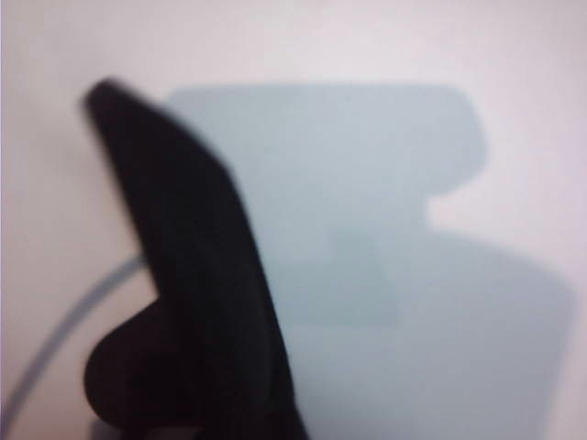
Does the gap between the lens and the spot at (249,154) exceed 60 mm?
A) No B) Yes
B
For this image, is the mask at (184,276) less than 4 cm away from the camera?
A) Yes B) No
B
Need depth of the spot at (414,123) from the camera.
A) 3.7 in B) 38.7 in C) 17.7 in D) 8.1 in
A
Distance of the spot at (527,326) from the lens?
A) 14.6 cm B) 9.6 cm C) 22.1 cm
B
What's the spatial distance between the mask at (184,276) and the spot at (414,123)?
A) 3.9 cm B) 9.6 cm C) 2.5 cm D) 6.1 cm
D
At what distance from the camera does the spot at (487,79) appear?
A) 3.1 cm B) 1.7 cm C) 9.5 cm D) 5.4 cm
C
